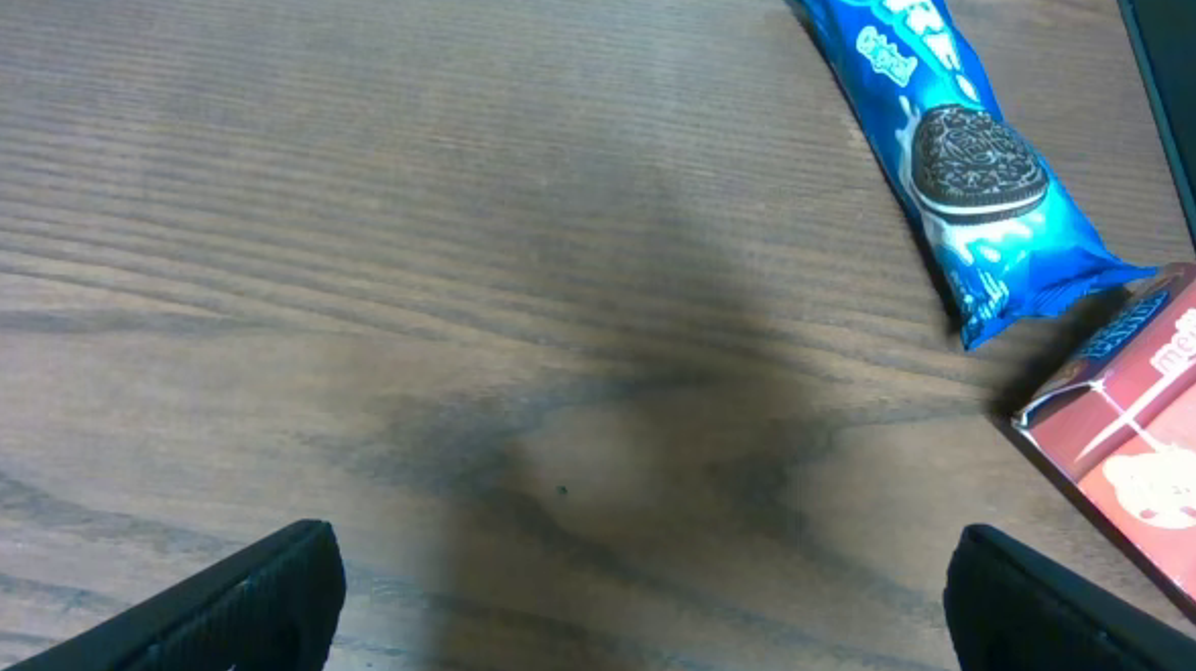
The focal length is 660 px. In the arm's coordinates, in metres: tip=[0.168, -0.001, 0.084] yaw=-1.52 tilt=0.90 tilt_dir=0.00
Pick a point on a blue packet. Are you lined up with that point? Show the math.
Blue packet: pixel (1022, 253)
Going straight down, the gripper lands at: (612, 595)
Offset right in the image ≈ 0.120 m
Offset up in the image ≈ 0.094 m
Image right, in the arm's axes = (cos(yaw), sin(yaw)) = (cos(-1.52), sin(-1.52)) = (0.051, -0.999)
Image up, in the arm's axes = (-sin(yaw), cos(yaw)) = (0.999, 0.051)
Move = offset right * image right + offset up * image up = 0.120 * (0.051, -0.999) + 0.094 * (0.999, 0.051) = (0.100, -0.115) m
Target = tip + move = (0.168, -0.001) + (0.100, -0.115) = (0.268, -0.116) m
Length of the move = sqrt(0.100^2 + (-0.115)^2) = 0.152 m
Lined up (within 0.02 m)? 0.152 >= 0.02, so no
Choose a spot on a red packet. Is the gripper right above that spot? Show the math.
Red packet: pixel (1156, 415)
Going straight down, the gripper lands at: (612, 595)
Offset right in the image ≈ 0.143 m
Offset up in the image ≈ 0.044 m
Image right, in the arm's axes = (cos(yaw), sin(yaw)) = (cos(-1.52), sin(-1.52)) = (0.051, -0.999)
Image up, in the arm's axes = (-sin(yaw), cos(yaw)) = (0.999, 0.051)
Move = offset right * image right + offset up * image up = 0.143 * (0.051, -0.999) + 0.044 * (0.999, 0.051) = (0.051, -0.141) m
Target = tip + move = (0.168, -0.001) + (0.051, -0.141) = (0.219, -0.142) m
Length of the move = sqrt(0.051^2 + (-0.141)^2) = 0.150 m
Lined up (within 0.02 m)? 0.150 >= 0.02, so no
